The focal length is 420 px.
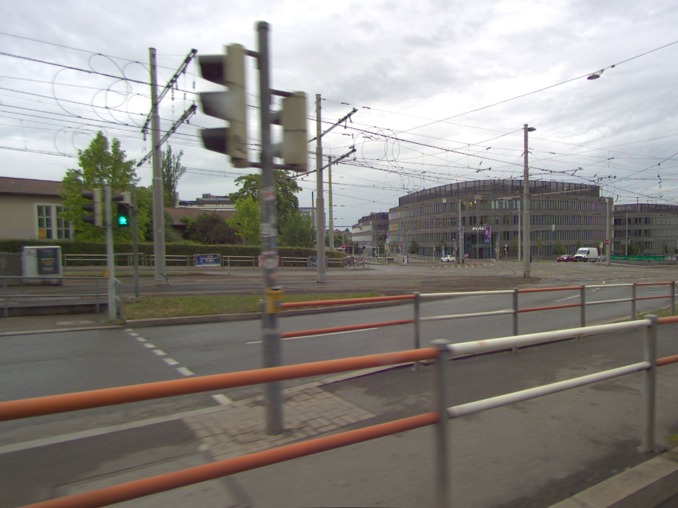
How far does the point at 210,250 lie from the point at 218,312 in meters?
23.2

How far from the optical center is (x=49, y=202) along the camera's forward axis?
147ft

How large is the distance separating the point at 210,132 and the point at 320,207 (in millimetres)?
18098

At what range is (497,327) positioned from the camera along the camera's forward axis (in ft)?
30.5

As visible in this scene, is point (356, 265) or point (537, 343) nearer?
point (537, 343)

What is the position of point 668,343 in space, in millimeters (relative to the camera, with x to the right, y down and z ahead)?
(5827, 1529, 7201)

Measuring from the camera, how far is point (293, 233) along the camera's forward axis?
5235 cm

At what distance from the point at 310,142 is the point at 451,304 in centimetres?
1111

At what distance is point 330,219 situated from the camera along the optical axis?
49.0m

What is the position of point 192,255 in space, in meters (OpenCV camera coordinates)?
(-11.20, 0.14, 32.34)

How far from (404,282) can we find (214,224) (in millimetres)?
39127

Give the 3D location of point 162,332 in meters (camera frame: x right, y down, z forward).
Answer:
(-3.69, 1.57, 8.82)

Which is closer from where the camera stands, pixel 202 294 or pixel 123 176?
pixel 202 294

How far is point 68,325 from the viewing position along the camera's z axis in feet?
29.9

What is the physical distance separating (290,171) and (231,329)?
6.14 metres

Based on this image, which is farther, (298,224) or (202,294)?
(298,224)

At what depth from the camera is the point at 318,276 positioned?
69.8 feet

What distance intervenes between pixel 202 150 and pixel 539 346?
6097mm

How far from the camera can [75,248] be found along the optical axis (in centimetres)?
3108

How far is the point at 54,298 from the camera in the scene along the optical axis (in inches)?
455

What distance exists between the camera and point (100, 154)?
3361 cm

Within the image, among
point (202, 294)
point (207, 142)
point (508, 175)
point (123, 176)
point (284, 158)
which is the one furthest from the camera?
point (123, 176)

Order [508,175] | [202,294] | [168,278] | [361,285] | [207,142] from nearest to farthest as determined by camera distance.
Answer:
1. [207,142]
2. [202,294]
3. [361,285]
4. [168,278]
5. [508,175]
